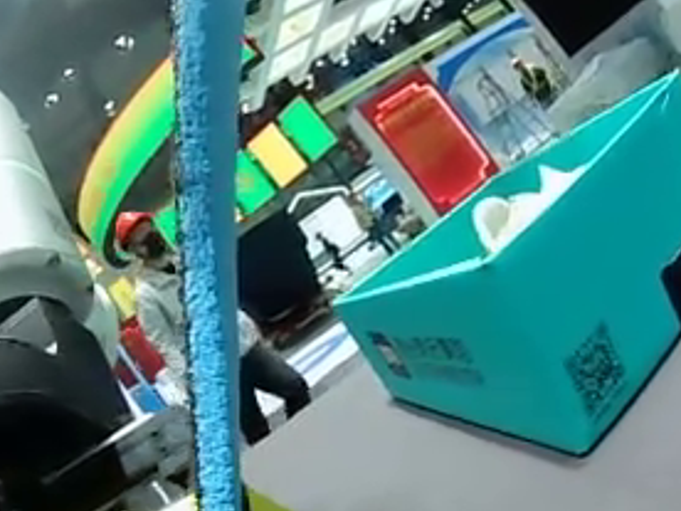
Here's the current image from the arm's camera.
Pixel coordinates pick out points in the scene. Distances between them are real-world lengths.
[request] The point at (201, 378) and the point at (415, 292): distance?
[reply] I'd say 32.1 centimetres.
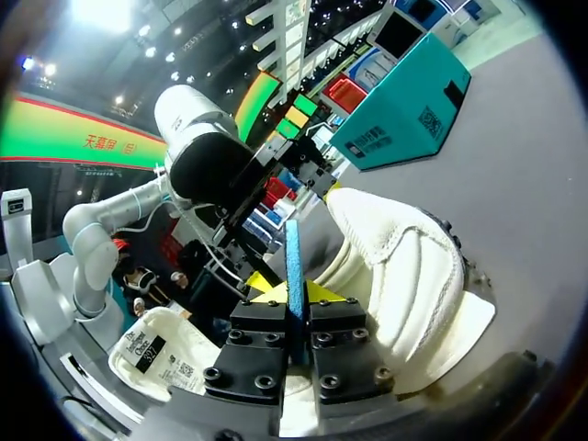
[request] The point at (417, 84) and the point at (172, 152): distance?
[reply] I'd say 34.9 centimetres.
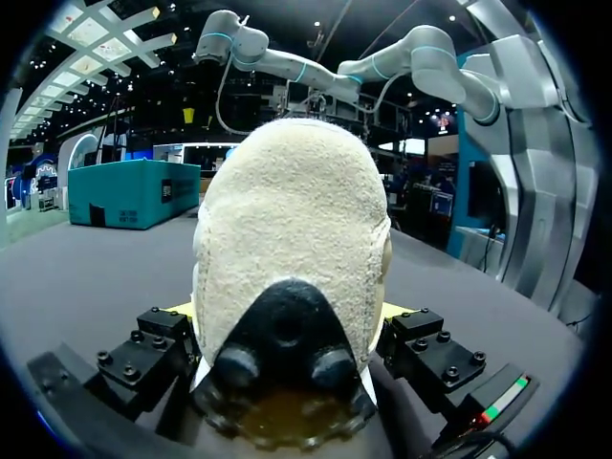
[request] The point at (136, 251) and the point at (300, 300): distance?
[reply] I'd say 29.9 centimetres.
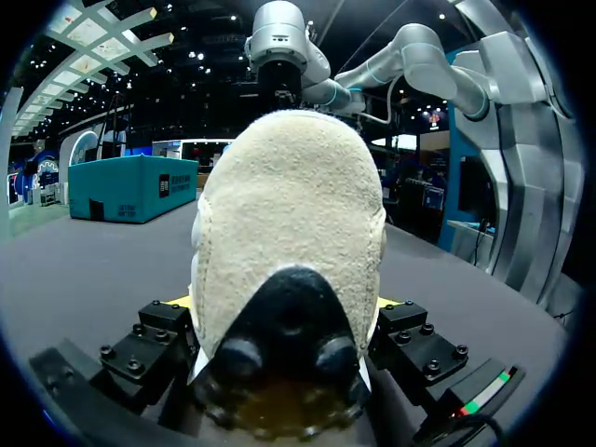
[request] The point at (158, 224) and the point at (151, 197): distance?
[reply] I'd say 7.2 centimetres.
